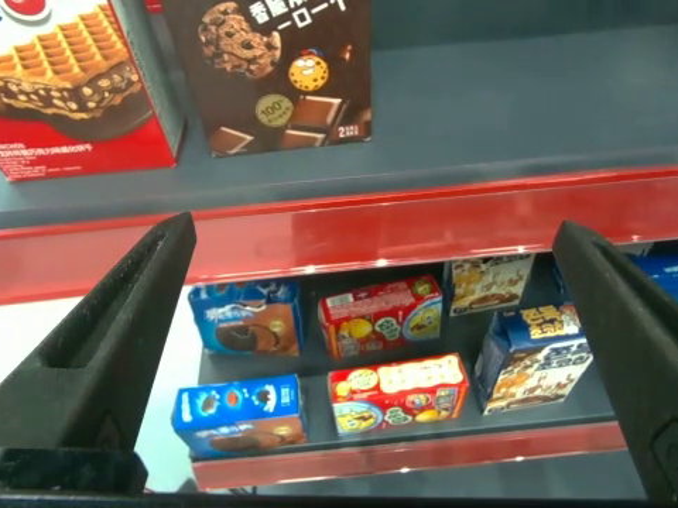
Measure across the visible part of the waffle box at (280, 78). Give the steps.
Actual size ≈ 8.5 cm
Opposite edges: (188, 78), (370, 78)
Size in pixels = 370 - 188 = 182 px
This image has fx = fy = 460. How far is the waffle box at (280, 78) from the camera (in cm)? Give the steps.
Distance from the camera = focal length × actual size / size in pixels = 460 × 8.5 / 182 = 21.5 cm
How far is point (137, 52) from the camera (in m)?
0.206
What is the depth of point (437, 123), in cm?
25.7
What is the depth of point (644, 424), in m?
0.089
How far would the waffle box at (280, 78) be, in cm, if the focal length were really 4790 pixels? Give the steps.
Distance from the camera = focal length × actual size / size in pixels = 4790 × 8.5 / 182 = 223.7 cm
